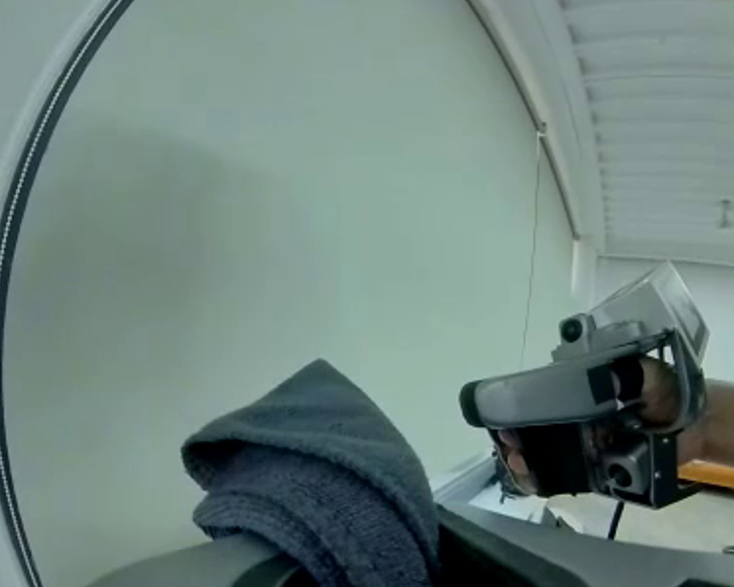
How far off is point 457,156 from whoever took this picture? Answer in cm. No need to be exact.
89 centimeters
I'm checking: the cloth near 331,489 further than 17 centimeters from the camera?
nope
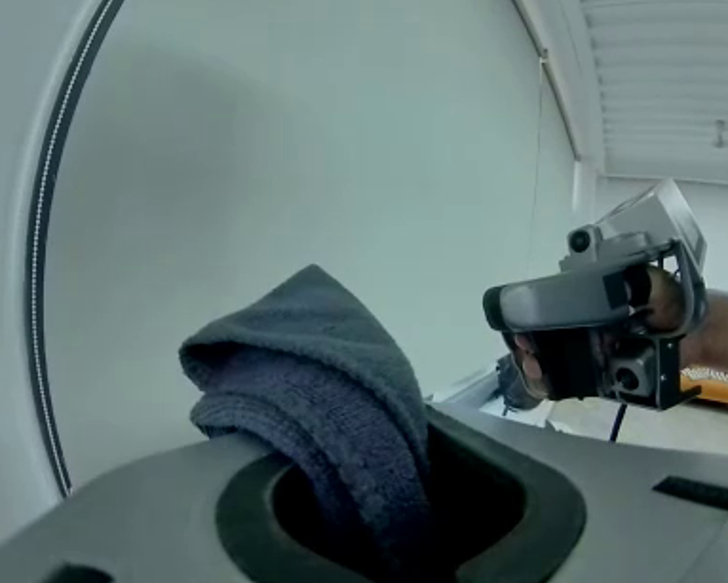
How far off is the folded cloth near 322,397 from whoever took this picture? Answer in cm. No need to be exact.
8 centimeters
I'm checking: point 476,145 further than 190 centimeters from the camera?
nope
